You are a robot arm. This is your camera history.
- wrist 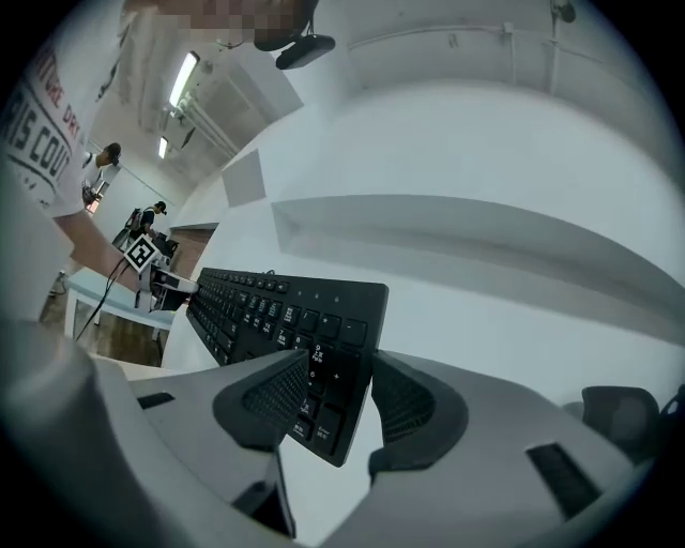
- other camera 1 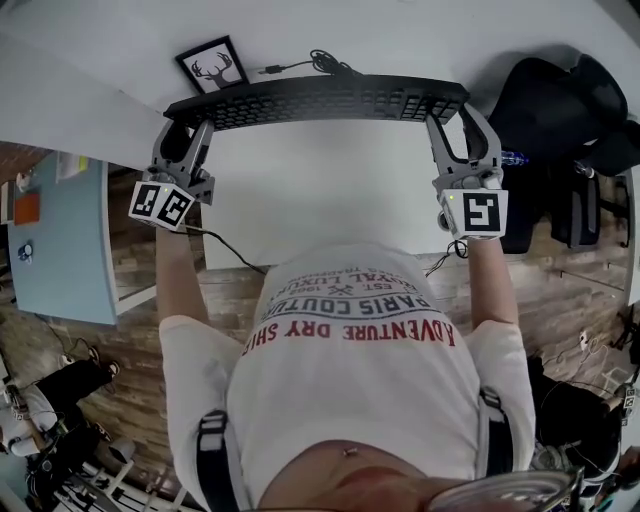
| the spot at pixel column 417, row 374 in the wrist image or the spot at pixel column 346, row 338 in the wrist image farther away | the spot at pixel column 346, row 338 in the wrist image |
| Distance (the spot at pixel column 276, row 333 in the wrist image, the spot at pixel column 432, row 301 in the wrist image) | 399 millimeters |
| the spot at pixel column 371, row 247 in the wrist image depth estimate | 530 millimeters |
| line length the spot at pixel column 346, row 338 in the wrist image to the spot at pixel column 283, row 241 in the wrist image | 686 millimeters |
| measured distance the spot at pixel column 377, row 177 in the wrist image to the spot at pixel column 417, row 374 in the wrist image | 469 millimeters |
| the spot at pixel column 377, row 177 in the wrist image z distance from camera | 411 millimeters |
